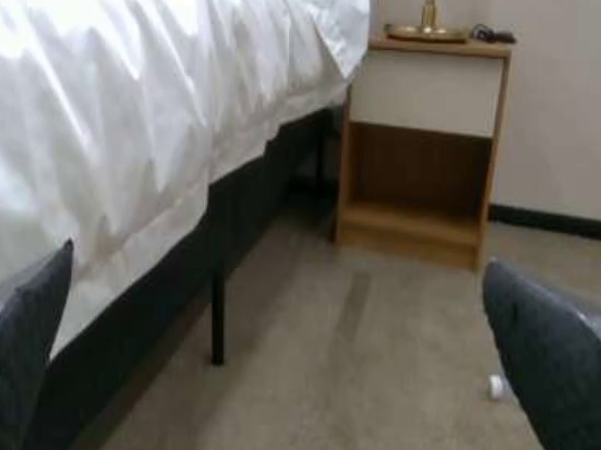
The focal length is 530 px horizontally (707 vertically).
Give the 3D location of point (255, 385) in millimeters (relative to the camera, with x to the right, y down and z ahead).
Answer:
(-91, 238, 1039)

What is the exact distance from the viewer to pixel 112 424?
902mm

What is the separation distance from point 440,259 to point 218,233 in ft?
2.830

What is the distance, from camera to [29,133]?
36.0cm

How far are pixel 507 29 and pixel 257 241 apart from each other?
36.48 inches

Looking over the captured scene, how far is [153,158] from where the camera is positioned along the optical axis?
522 millimetres

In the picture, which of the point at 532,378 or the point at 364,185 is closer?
the point at 532,378

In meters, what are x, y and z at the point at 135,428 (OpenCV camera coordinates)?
(-0.292, 0.270, 0.898)

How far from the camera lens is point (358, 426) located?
96.4 cm

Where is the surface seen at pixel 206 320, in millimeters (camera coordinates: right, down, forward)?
(-221, 167, 1216)

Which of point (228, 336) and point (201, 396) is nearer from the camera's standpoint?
point (201, 396)

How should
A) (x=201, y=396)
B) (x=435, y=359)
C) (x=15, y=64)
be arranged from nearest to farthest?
(x=15, y=64) < (x=201, y=396) < (x=435, y=359)

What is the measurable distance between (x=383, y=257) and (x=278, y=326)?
1.542 feet

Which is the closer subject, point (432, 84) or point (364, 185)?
point (432, 84)

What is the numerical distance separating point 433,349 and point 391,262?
380 millimetres

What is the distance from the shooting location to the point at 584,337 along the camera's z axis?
0.106m

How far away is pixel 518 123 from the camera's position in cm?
182.2

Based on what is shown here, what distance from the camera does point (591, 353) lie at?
0.105 metres

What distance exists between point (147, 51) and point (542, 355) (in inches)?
18.39

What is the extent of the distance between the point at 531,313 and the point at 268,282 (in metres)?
1.293

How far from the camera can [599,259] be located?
168.2 centimetres

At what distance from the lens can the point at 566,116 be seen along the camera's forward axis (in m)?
1.782

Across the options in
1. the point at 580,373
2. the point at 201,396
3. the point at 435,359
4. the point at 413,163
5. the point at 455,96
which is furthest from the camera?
the point at 413,163
